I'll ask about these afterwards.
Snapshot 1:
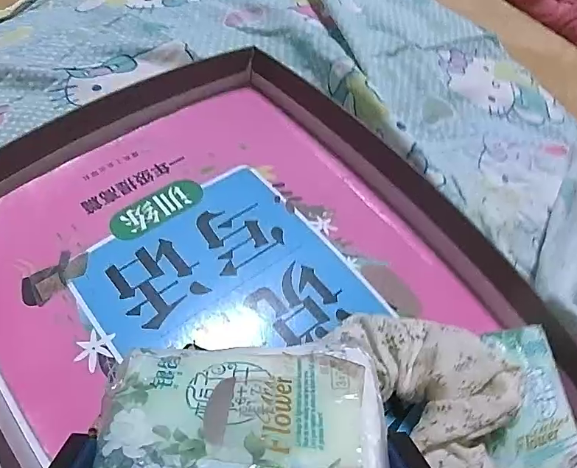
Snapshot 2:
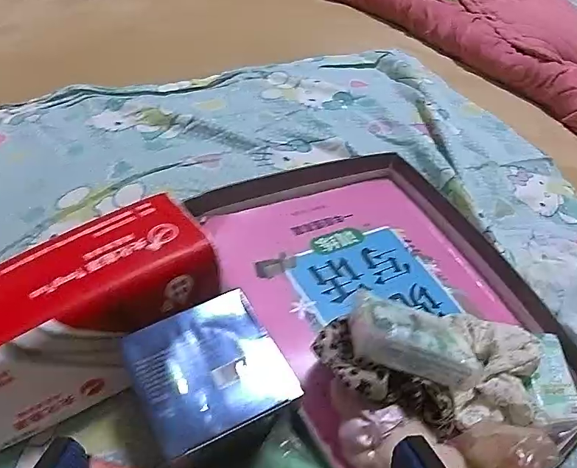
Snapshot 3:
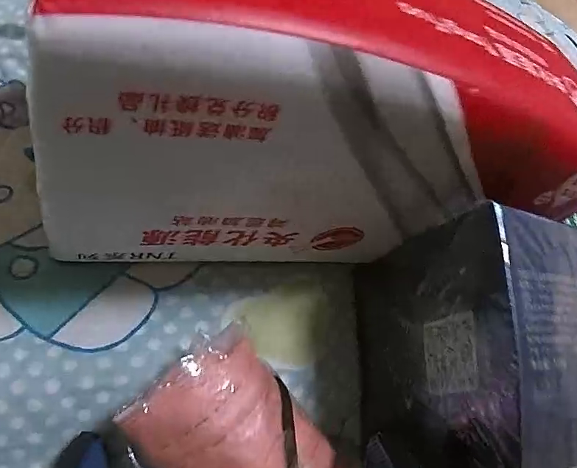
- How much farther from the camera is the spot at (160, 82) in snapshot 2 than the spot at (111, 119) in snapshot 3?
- 484 millimetres
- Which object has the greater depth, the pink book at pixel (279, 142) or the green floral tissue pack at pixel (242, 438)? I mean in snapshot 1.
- the pink book
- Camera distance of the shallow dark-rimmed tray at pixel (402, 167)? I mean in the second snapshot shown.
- 432 millimetres
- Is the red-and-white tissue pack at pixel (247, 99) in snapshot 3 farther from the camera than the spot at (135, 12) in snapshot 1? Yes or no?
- no
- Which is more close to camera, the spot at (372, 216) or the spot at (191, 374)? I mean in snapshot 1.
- the spot at (191, 374)
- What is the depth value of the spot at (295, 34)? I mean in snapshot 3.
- 71 millimetres
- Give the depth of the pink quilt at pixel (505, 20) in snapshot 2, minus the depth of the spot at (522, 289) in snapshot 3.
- 687 millimetres
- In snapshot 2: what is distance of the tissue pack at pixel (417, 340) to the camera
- 231 millimetres
